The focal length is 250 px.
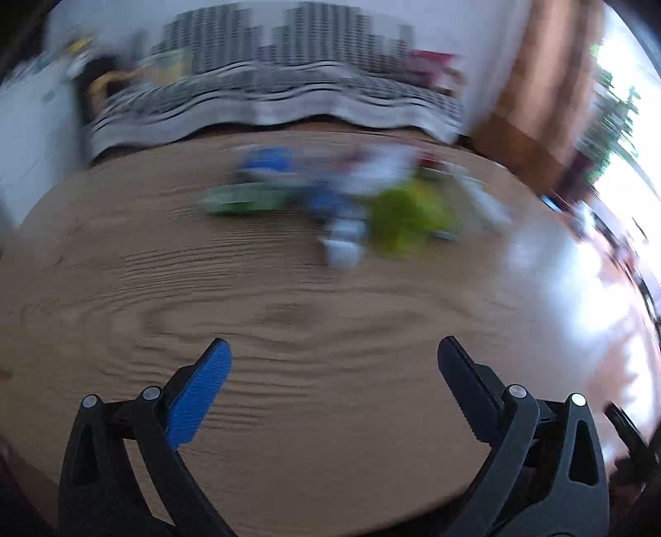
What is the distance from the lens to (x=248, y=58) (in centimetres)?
93.6

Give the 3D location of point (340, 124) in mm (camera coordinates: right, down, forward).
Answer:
(37, -569, 893)

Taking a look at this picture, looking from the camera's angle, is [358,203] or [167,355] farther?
[358,203]

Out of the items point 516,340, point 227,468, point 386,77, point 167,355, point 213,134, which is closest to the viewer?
point 227,468

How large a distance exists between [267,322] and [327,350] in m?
0.053

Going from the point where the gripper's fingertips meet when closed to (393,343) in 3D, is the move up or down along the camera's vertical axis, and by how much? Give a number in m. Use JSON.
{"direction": "down", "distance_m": 0.027}

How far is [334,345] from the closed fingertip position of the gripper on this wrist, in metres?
0.067

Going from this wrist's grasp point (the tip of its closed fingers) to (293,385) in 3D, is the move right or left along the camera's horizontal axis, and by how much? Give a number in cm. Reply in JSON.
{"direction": "left", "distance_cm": 2.7}

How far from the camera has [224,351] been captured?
10.0 cm

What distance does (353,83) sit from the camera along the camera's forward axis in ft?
2.687

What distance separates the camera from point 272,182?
284mm

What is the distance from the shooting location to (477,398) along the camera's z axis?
0.221ft

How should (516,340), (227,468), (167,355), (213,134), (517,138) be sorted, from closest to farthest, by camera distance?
(227,468) < (167,355) < (516,340) < (213,134) < (517,138)

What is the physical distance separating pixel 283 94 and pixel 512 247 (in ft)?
2.869

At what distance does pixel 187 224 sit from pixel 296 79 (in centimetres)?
87.1

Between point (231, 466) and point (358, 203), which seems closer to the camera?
point (231, 466)

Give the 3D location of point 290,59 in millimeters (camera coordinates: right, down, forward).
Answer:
(-218, -1112, 999)

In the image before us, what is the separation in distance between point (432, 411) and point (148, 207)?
0.397 m

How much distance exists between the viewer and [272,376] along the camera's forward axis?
17.0 centimetres

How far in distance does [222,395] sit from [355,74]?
1535 millimetres

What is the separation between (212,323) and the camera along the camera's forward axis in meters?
0.190

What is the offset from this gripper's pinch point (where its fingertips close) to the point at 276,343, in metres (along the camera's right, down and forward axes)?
(-0.042, 0.023, 0.057)

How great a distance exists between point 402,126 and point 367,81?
0.826ft

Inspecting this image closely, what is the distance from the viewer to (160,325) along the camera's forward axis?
180 millimetres

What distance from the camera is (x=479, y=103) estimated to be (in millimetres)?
1571

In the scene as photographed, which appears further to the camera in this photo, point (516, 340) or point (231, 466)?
point (516, 340)

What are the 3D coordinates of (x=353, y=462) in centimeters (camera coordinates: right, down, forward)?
(1.5, 13.2, 13.5)
